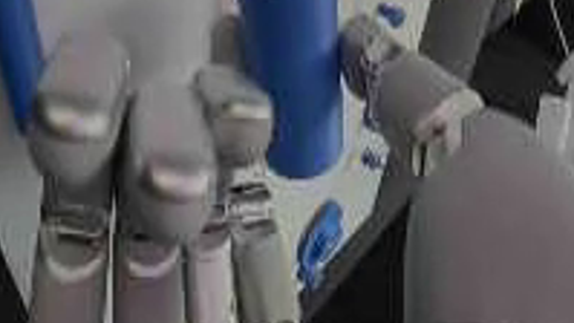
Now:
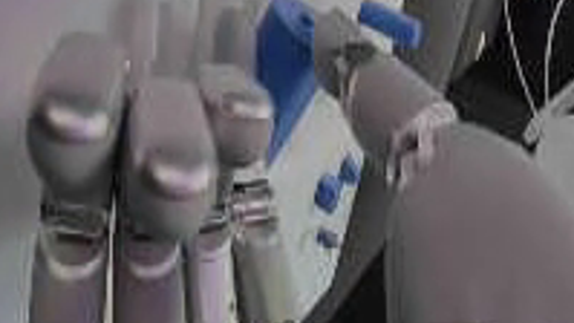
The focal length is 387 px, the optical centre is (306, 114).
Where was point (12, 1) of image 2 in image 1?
out of view
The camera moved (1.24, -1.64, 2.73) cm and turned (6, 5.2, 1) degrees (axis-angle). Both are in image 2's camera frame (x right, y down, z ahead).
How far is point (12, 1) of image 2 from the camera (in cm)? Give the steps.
Match in image 1: out of view, so can't triangulate
Estimated depth ≈ 9.0 cm
